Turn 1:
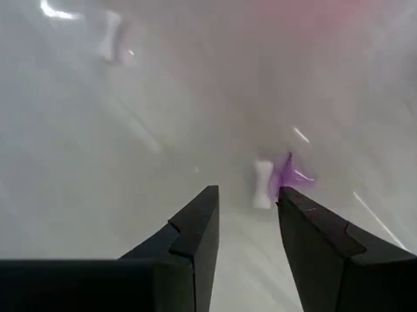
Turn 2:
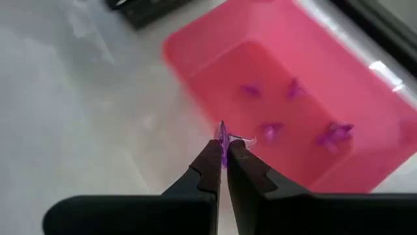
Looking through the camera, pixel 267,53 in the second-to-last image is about 14 centimetres away.
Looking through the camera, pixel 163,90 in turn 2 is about 24 centimetres away.
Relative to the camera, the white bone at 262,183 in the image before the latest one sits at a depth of 15 centimetres.
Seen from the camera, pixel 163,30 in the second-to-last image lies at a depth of 15 centimetres.
